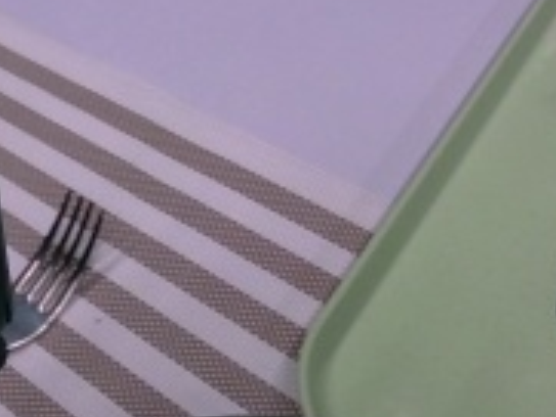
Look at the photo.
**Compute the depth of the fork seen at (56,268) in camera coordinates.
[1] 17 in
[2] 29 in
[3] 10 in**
[3] 10 in

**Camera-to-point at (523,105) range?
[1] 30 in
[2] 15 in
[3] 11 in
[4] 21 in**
[3] 11 in

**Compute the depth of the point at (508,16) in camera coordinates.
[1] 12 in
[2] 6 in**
[1] 12 in

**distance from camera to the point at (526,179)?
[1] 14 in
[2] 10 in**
[2] 10 in

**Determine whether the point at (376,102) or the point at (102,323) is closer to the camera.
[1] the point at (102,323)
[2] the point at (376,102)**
[1] the point at (102,323)

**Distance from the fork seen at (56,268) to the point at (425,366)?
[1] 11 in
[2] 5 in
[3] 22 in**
[2] 5 in

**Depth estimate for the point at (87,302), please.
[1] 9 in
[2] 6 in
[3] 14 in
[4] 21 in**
[1] 9 in

